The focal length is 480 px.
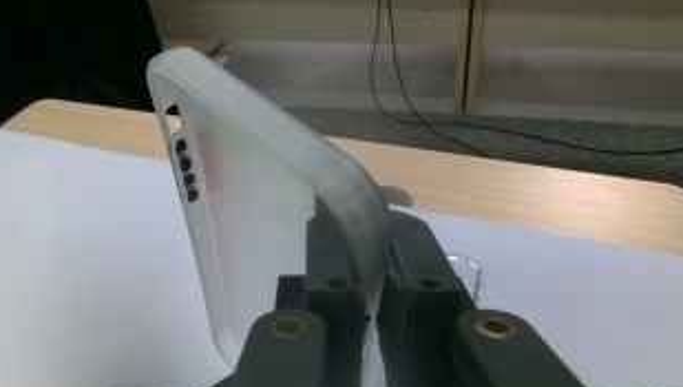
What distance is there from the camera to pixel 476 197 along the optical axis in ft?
1.42

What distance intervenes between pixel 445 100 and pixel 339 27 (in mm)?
469

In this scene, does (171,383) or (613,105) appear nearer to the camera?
(171,383)

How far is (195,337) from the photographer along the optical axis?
331 mm

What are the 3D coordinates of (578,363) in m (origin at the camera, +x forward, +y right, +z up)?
(0.291, 0.143, -0.104)

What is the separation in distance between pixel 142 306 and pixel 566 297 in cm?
30.5

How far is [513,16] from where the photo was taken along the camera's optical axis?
4.468ft

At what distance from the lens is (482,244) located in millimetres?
364

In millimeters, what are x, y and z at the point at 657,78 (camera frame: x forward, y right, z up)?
(1672, 1055, 382)

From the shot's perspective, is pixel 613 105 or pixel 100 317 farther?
pixel 613 105

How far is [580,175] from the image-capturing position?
44.0 centimetres

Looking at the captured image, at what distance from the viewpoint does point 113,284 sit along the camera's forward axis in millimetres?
375

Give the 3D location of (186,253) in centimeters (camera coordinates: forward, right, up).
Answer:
(39.1, -12.9, -5.0)

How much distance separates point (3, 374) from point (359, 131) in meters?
1.44

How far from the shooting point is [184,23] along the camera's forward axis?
165.4 centimetres

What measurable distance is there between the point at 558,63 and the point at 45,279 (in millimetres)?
1798

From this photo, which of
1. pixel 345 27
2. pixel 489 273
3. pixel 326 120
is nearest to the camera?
pixel 489 273

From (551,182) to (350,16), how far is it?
117.0 cm

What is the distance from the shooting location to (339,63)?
1.95 meters

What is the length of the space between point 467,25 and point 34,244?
128.8 cm

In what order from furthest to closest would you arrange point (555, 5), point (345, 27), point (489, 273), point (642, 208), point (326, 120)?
point (326, 120) → point (345, 27) → point (555, 5) → point (642, 208) → point (489, 273)

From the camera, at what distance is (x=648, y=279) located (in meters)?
0.33
